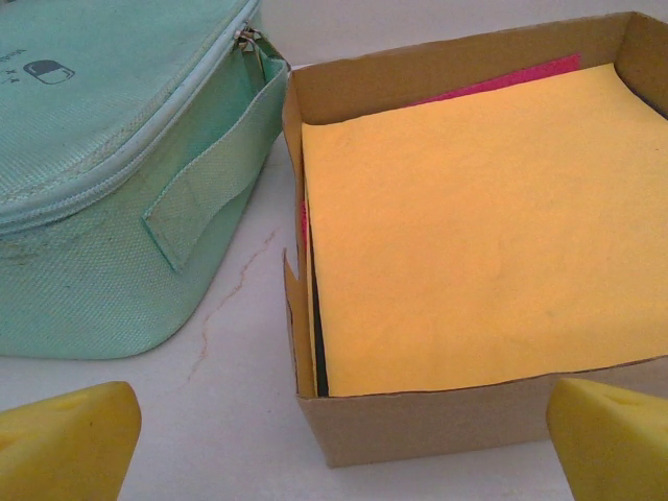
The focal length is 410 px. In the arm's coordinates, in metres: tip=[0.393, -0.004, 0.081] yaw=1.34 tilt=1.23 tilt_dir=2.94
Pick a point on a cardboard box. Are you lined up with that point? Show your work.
Cardboard box: at (372, 428)
Going straight down, the gripper lands at: (363, 487)
Gap right in the picture ≈ 0.006 m
Gap up in the picture ≈ 0.005 m
Picture right, in the arm's axes = (cos(yaw), sin(yaw)) = (cos(1.34), sin(1.34)) = (0.229, 0.973)
Picture up, in the arm's axes = (-sin(yaw), cos(yaw)) = (-0.973, 0.229)
Move = gap right · picture right + gap up · picture up = 0.006 · (0.229, 0.973) + 0.005 · (-0.973, 0.229) = (-0.003, 0.007) m
New position = tip + move = (0.393, -0.004) + (-0.003, 0.007) = (0.390, 0.003) m
Distance to move = √((-0.003)² + 0.007²) = 0.008 m
Lined up (within 0.02 m)? 0.008 < 0.02, so yes
